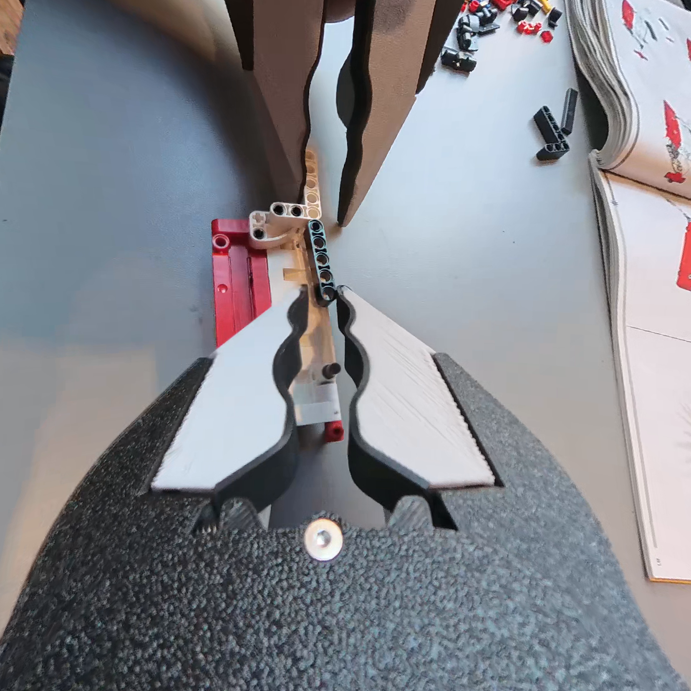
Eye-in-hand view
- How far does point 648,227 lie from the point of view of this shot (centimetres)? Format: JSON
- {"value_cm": 23.7}
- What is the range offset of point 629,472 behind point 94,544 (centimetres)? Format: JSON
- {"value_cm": 14.3}
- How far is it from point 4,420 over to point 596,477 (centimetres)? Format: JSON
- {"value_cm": 26.8}
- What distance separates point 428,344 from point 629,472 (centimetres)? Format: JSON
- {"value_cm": 13.2}
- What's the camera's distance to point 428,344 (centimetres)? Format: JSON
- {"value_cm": 17.8}
